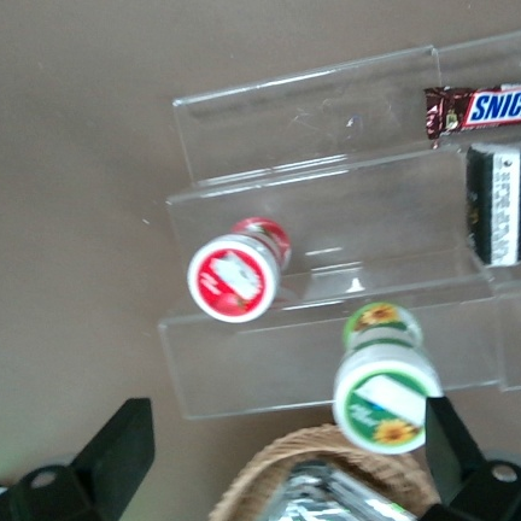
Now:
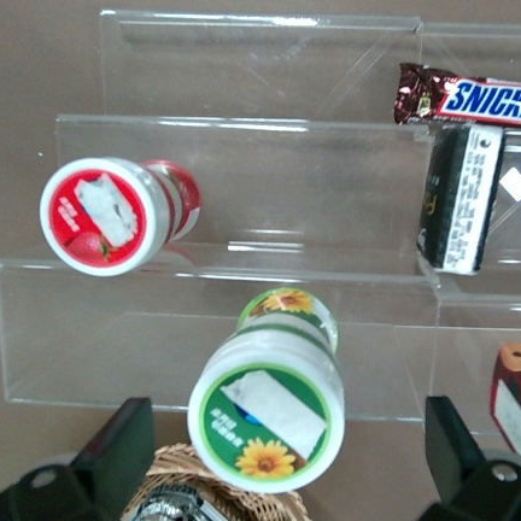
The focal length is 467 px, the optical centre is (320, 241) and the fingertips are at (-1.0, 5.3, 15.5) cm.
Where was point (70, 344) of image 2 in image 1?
[223, 371]
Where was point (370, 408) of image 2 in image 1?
[457, 379]
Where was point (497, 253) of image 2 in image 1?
out of view
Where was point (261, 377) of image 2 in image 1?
[378, 379]
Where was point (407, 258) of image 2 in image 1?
[462, 255]
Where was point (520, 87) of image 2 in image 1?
out of view
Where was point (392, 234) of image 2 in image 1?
[446, 237]
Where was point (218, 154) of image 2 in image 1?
[294, 202]
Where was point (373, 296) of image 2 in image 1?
[441, 296]
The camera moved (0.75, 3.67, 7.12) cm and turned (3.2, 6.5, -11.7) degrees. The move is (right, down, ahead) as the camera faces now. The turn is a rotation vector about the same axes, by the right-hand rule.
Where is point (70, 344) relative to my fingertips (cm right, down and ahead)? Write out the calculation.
In image 1: (223, 371)
Lens distortion: small
With the camera's turn undone = (223, 371) rotated by (-3.2, -6.5, 11.7) degrees = (136, 375)
Parallax in x = 136 - 70 = 66 px
Pixels from centre = 136 - 320 = -184 px
Depth = (focal length × move right - pixels from centre × move ahead) / parallax = (467 × 0.75 - (-184) × 7.12) / 66 = (350.25 - (-1310.08)) / 66 = 1660.33 / 66 = 25.2 cm
Right of the camera = (x - centre x) × depth / focal length = (70 - 320) × 25.2 / 467 = -13.5 cm
Down from the camera = (y - centre y) × depth / focal length = (344 - 241) × 25.2 / 467 = 5.6 cm
From the fingertips = (right, down, depth) - fingertips = (-13.5, 5.6, 25.2) - (-1.0, 5.3, 15.5) = (-12.5, 0.3, 9.7) cm
Would the fingertips close on that exact spot? no
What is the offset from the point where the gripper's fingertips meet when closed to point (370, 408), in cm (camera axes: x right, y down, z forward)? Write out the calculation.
In image 1: (457, 379)
Lens distortion: small
With the camera's turn undone = (457, 379) rotated by (-3.2, -6.5, 11.7) degrees = (371, 424)
Parallax in y = 424 - 408 = 16 px
Pixels from centre = 424 - 241 = 183 px
Depth = (focal length × move down - pixels from centre × move ahead) / parallax = (467 × 3.67 - 183 × 7.12) / 16 = (1713.89 - 1302.96) / 16 = 410.93 / 16 = 25.7 cm
Right of the camera = (x - centre x) × depth / focal length = (370 - 320) × 25.7 / 467 = 2.8 cm
Down from the camera = (y - centre y) × depth / focal length = (408 - 241) × 25.7 / 467 = 9.2 cm
From the fingertips = (right, down, depth) - fingertips = (2.8, 9.2, 25.7) - (-1.0, 5.3, 15.5) = (3.8, 3.9, 10.2) cm
Would the fingertips close on that exact spot? no
